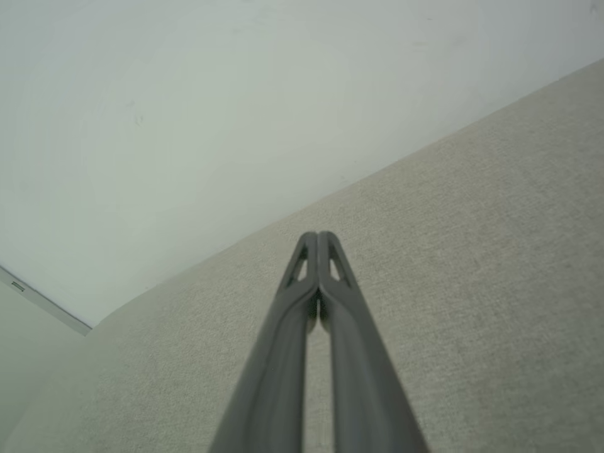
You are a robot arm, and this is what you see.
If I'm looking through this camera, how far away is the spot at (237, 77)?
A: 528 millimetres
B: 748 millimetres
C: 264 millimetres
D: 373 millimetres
A
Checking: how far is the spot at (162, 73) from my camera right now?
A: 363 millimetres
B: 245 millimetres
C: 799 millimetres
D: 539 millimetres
D
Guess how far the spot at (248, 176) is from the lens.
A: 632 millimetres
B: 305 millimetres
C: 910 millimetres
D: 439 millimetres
A
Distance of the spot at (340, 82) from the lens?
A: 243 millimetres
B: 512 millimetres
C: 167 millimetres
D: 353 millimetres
B
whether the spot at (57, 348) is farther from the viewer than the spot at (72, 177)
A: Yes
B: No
A
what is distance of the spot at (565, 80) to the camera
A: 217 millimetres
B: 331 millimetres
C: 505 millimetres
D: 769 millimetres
B
